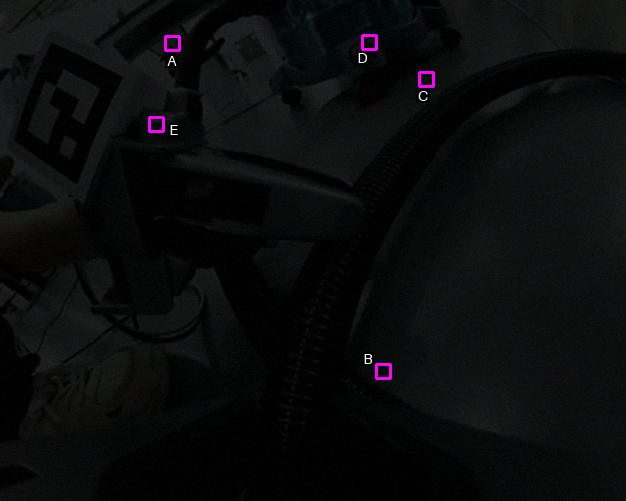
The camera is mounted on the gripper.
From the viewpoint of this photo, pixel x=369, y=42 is 38.2 cm away.
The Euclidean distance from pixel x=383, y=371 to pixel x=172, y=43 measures 343.9 cm.
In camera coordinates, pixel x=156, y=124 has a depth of 11.0 cm.
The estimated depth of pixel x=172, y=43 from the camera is 218.0 cm.
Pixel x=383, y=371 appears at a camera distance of 16.5 cm.
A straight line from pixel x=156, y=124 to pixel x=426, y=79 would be 50.4 cm long.
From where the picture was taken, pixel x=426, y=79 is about 43.1 cm away.
